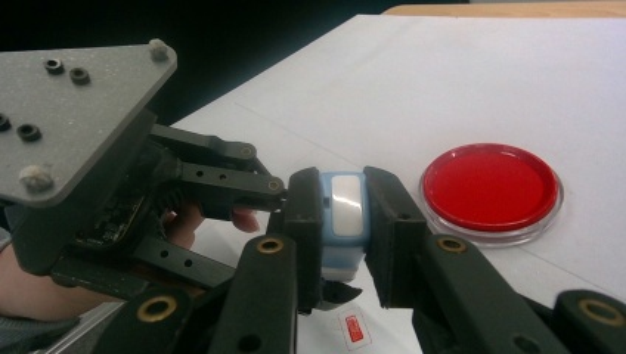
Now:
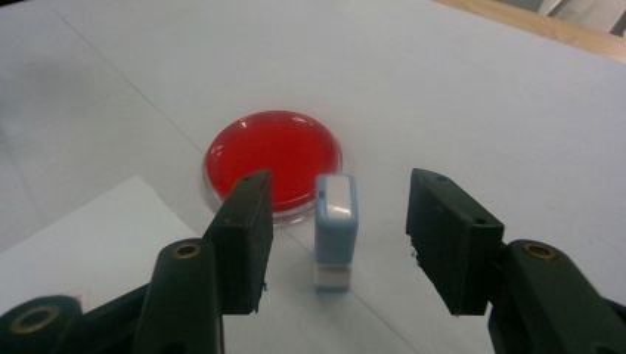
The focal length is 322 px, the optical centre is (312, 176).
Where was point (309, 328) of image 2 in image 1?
hidden
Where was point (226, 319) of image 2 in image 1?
hidden
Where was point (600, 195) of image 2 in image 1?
out of view
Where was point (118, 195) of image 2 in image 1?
hidden
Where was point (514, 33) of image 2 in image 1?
out of view
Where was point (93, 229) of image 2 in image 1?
hidden
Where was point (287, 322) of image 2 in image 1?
hidden
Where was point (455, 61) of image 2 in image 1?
out of view
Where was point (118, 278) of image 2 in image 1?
hidden
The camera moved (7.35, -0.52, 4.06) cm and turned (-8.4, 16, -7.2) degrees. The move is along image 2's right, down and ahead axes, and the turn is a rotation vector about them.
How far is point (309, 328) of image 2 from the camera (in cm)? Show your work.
In image 1: hidden, so can't triangulate
Depth by eye ~ 13.9 cm
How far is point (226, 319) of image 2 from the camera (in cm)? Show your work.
In image 1: hidden, so can't triangulate
Depth by eye ~ 14.2 cm
